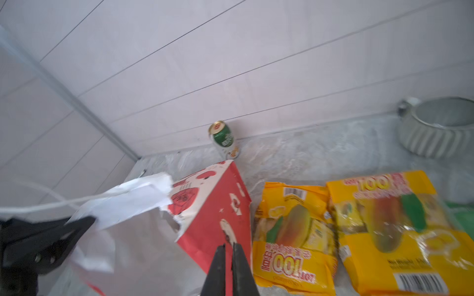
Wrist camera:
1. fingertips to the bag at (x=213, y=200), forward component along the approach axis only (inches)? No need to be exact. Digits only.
5
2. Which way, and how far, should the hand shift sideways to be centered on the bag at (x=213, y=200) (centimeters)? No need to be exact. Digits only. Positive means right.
-2
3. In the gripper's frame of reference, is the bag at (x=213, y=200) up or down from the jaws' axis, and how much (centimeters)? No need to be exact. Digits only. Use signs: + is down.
7
